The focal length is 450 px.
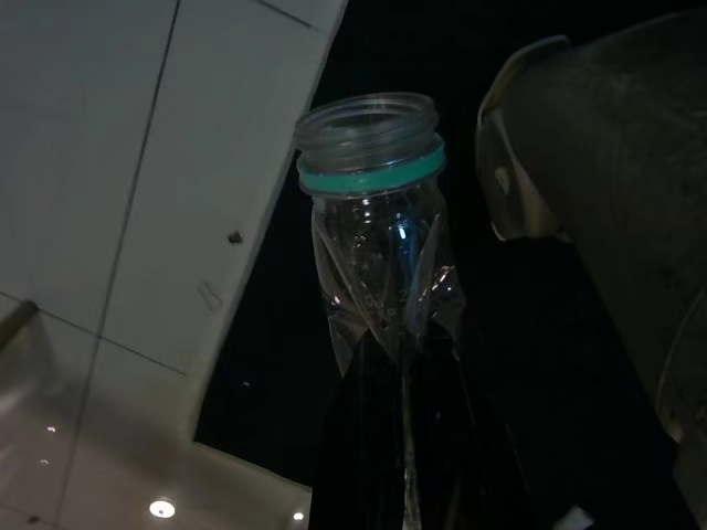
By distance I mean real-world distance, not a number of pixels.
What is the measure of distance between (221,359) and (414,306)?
69.9 centimetres

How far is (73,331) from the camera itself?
0.810 m

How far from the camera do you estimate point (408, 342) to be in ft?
0.297

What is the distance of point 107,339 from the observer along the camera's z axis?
2.620ft

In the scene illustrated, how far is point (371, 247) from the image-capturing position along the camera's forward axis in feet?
0.346

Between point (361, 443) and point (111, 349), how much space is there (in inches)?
34.06

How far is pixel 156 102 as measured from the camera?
608 millimetres

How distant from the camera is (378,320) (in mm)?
98

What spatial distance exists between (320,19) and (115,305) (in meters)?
0.574

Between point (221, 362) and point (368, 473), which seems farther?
point (221, 362)

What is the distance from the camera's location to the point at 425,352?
88 millimetres

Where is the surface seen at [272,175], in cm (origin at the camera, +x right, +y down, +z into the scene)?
(-11.6, -12.4, 61.0)

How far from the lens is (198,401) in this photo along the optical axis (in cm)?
78.6

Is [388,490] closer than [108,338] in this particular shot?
Yes

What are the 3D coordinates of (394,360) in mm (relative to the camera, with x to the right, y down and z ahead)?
(7, 19, 90)

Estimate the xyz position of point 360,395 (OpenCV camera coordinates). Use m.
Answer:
(0.000, 0.023, 0.081)

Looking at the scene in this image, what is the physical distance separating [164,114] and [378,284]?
0.611 m

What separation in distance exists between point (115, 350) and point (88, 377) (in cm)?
9.0

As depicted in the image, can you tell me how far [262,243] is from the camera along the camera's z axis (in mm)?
650

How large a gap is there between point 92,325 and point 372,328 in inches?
33.51
